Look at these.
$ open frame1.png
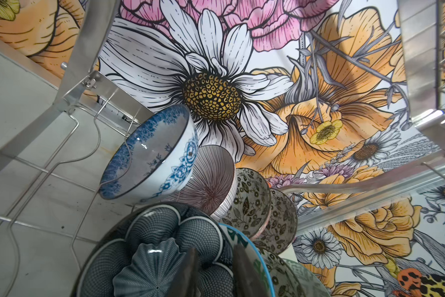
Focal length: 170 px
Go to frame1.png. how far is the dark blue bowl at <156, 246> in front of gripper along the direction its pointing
4.3 centimetres.
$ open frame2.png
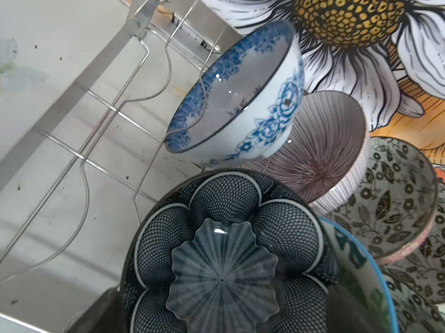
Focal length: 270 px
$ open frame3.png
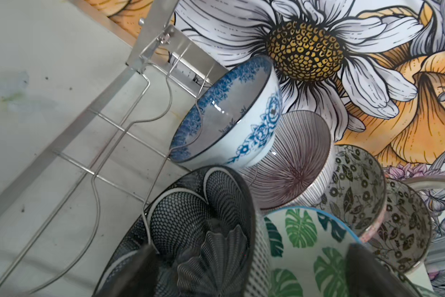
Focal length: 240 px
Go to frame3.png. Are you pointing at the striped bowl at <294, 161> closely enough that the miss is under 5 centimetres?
No.
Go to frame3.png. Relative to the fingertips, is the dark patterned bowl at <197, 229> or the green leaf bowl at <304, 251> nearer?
The dark patterned bowl.
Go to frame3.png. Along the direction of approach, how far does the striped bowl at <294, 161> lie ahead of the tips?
16.9 centimetres.
